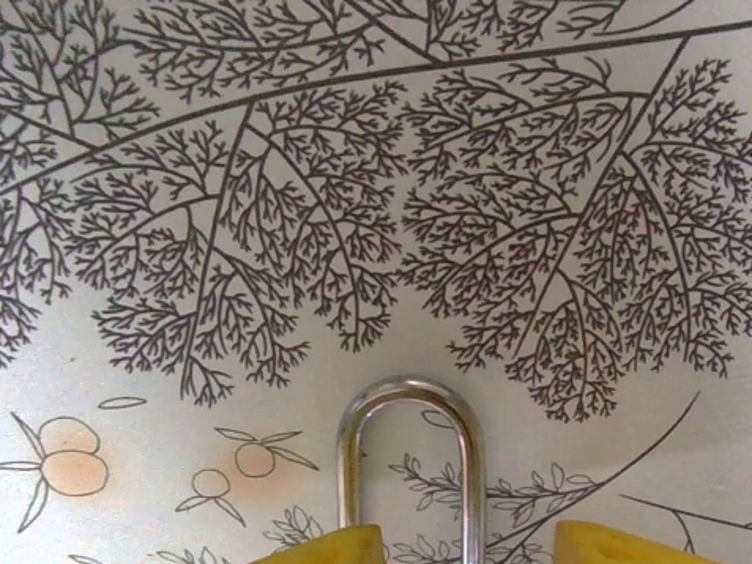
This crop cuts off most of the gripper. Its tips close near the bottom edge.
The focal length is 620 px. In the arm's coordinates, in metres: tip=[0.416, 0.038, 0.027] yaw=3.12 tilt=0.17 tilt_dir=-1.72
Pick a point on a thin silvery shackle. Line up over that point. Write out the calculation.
Thin silvery shackle: pixel (469, 542)
Going straight down, the gripper lands at: (466, 503)
Gap right in the picture ≈ 0.000 m
Gap up in the picture ≈ -0.008 m
Picture right, in the arm's axes = (cos(yaw), sin(yaw)) = (cos(3.12), sin(3.12)) = (-1.000, 0.022)
Picture up, in the arm's axes = (-sin(yaw), cos(yaw)) = (-0.022, -1.000)
Move = gap right * picture right + gap up * picture up = 0.000 * (-1.000, 0.022) + (-0.008) * (-0.022, -1.000) = (0.000, 0.008) m
New position = tip + move = (0.416, 0.038) + (0.000, 0.008) = (0.416, 0.046) m
Distance to move = sqrt(0.000^2 + 0.008^2) = 0.008 m
Lined up before moving (within 0.02 m)? 0.008 < 0.02, so yes
